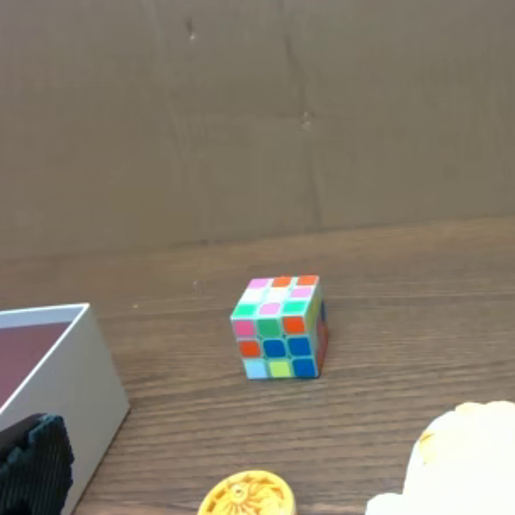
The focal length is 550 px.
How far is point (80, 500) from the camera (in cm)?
33.5
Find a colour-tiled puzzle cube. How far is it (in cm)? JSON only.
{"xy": [277, 320], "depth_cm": 38.6}
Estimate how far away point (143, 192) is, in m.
0.642
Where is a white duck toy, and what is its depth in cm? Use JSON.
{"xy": [481, 503], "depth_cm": 21.2}
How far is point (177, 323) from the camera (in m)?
0.507
